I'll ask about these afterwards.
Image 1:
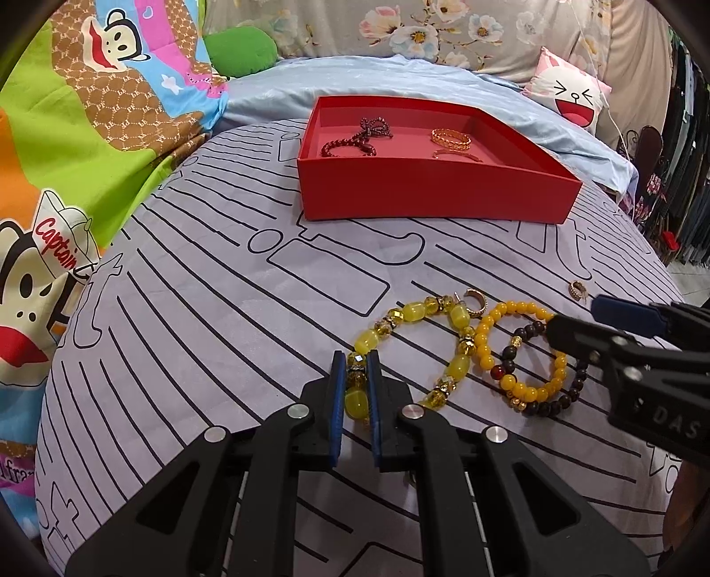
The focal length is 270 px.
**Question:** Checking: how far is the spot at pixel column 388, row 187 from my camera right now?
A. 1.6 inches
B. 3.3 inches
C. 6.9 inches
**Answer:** C

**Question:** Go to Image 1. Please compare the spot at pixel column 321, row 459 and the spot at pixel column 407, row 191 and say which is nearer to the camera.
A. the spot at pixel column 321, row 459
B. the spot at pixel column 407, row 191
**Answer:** A

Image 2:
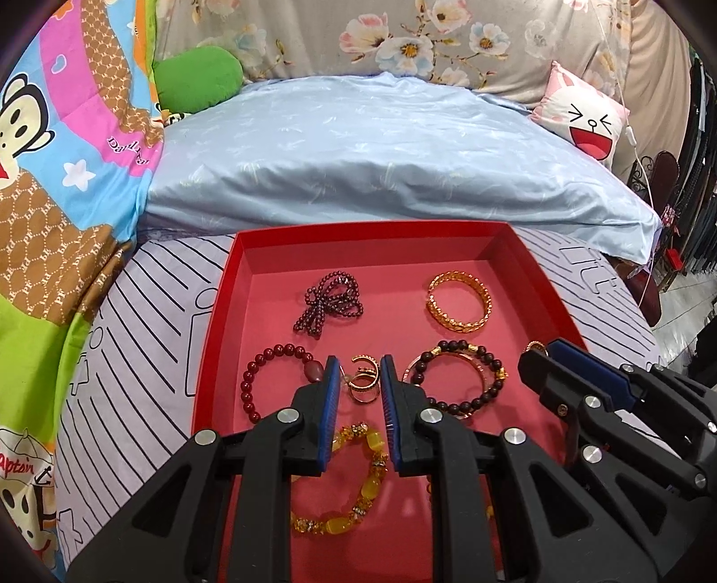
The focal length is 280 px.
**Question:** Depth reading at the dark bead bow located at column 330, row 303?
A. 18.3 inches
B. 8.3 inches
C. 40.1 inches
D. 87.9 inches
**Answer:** B

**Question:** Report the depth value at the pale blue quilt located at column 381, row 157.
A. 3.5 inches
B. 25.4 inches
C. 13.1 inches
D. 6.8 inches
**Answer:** C

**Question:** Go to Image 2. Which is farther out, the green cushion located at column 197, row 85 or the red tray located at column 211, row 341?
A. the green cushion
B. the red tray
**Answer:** A

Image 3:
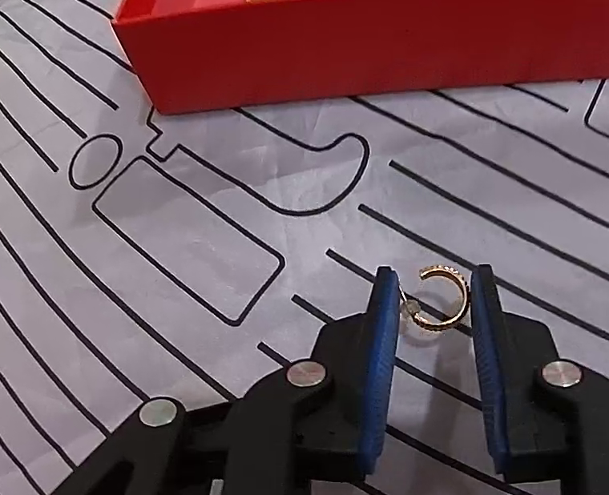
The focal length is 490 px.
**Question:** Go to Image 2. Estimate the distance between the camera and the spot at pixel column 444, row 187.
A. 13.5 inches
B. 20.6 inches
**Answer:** A

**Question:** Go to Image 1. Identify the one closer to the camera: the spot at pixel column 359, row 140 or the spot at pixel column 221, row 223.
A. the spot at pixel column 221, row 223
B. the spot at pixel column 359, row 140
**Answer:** A

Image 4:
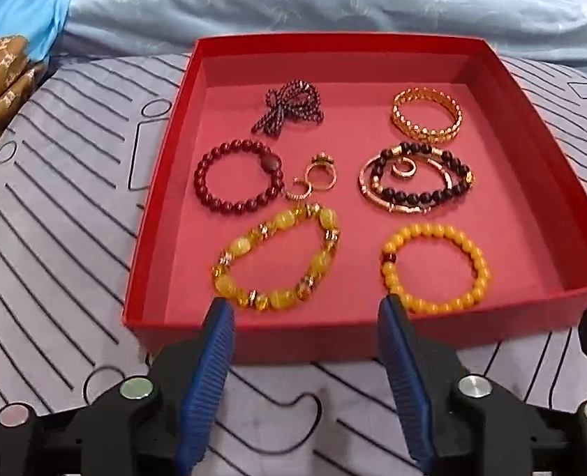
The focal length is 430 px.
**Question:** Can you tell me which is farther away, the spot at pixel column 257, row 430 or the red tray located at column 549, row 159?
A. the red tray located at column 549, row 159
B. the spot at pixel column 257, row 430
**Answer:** A

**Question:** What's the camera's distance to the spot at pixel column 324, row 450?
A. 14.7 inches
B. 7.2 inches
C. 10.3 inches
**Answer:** B

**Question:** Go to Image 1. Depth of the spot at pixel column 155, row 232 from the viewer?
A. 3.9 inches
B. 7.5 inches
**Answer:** B

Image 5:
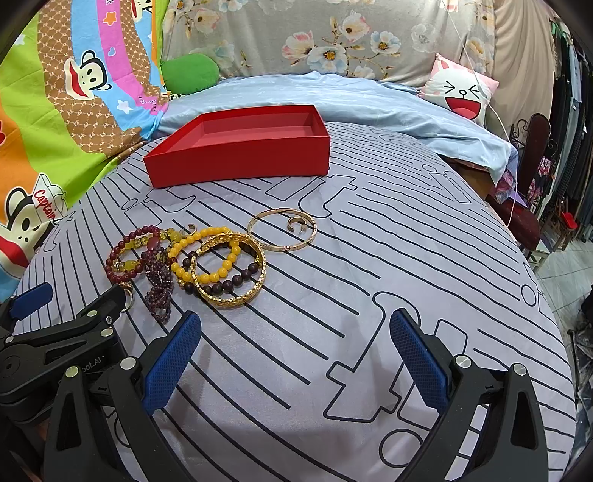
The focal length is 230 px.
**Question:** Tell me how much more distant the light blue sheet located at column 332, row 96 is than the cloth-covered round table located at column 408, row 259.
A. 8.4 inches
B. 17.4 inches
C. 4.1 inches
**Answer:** B

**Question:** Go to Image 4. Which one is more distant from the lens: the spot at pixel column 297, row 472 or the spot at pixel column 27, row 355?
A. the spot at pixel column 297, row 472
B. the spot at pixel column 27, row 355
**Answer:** B

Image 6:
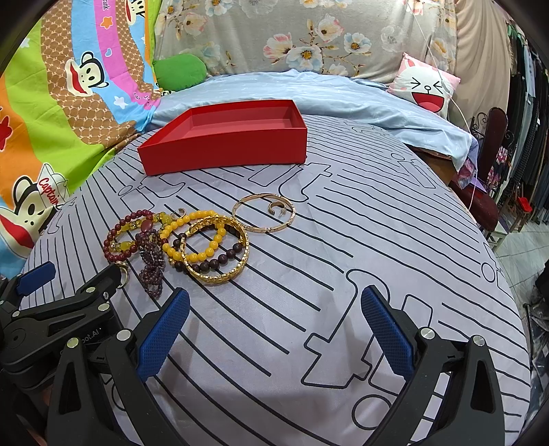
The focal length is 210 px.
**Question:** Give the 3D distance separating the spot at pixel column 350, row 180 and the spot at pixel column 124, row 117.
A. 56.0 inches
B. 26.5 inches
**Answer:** B

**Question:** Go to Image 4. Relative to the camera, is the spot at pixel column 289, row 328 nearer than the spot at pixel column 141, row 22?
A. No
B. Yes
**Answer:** B

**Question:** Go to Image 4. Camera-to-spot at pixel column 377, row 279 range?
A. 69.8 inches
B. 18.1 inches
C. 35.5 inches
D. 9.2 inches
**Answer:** D

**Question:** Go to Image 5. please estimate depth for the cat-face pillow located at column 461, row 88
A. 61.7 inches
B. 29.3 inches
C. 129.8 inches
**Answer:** B

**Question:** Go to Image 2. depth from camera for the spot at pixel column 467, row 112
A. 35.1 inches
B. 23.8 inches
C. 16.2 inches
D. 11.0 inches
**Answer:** B

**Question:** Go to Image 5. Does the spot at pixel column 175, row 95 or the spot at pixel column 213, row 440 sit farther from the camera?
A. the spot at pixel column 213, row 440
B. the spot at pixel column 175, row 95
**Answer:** B

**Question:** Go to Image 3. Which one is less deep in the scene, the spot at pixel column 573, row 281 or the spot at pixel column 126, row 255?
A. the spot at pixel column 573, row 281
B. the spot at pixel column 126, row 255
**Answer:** A

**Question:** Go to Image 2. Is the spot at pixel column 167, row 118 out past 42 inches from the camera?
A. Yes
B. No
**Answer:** B

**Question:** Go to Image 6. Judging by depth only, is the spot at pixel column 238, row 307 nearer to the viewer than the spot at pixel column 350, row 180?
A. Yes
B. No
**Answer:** A

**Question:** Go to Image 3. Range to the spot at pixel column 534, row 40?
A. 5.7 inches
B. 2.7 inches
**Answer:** A

